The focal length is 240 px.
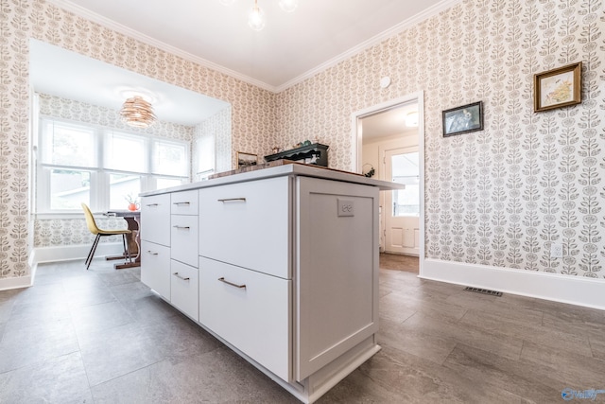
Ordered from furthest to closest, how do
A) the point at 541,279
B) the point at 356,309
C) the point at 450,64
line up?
the point at 450,64
the point at 541,279
the point at 356,309

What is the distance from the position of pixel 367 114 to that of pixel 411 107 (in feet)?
3.11

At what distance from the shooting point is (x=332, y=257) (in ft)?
3.09

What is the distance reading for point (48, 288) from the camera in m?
2.22

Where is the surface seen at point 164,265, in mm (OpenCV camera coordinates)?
(-956, 437, 1672)

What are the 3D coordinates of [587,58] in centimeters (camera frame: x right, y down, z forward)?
(214, -108, 182)

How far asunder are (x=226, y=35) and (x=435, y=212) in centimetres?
324

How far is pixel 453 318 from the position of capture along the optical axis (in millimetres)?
1564

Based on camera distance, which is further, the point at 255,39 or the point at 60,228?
the point at 60,228

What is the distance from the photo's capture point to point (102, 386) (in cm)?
95

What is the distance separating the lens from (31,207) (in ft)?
10.6

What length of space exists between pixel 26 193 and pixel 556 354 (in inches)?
165

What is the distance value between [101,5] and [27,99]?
124cm

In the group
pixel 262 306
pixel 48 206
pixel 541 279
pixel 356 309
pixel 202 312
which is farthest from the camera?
pixel 48 206

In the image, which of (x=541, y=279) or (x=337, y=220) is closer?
(x=337, y=220)

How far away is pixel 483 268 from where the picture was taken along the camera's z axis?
7.32 feet

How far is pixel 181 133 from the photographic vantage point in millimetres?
5086

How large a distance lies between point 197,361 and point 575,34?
133 inches

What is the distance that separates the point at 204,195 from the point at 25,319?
1.52m

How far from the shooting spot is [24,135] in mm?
2361

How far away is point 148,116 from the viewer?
3.52 m

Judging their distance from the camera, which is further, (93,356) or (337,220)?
(93,356)

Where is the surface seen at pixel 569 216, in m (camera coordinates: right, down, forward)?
(2.07, 0.11, 1.88)
